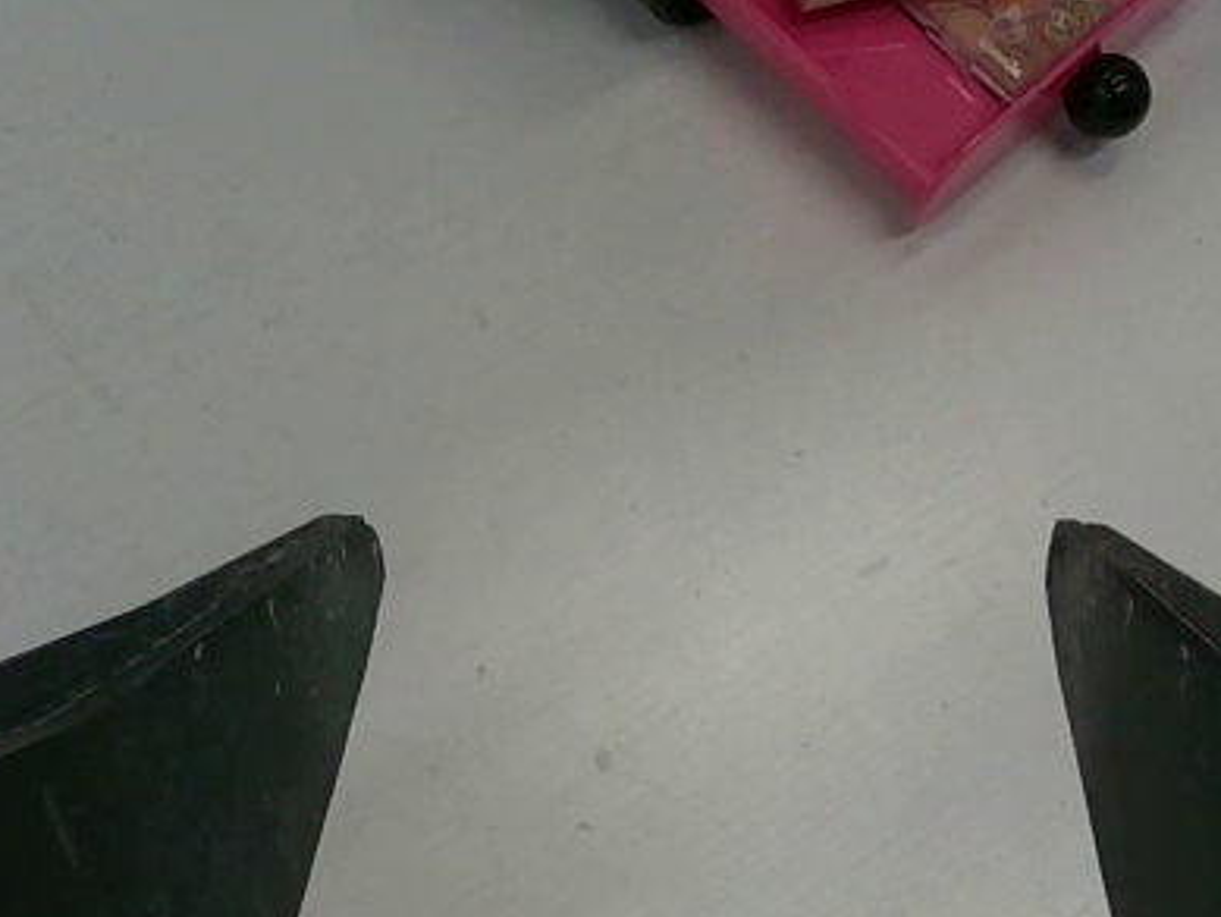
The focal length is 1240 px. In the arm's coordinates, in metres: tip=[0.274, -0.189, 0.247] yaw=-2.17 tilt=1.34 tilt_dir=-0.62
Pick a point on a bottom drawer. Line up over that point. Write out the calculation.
Bottom drawer: pixel (918, 117)
Where the gripper would land: (653, 820)
Error right in the picture ≈ 0.087 m
Error up in the picture ≈ 0.246 m
Picture right, in the arm's axes = (cos(yaw), sin(yaw)) = (cos(-2.17), sin(-2.17)) = (-0.564, -0.826)
Picture up, in the arm's axes = (-sin(yaw), cos(yaw)) = (0.826, -0.564)
Move = error right · picture right + error up · picture up = 0.087 · (-0.564, -0.826) + 0.246 · (0.826, -0.564) = (0.154, -0.211) m
Goal = tip + move = (0.274, -0.189) + (0.154, -0.211) = (0.428, -0.400) m
Length of the move = √(0.154² + (-0.211)²) = 0.261 m
Lined up to begin with (within 0.02 m)? 0.261 ≥ 0.02, so no
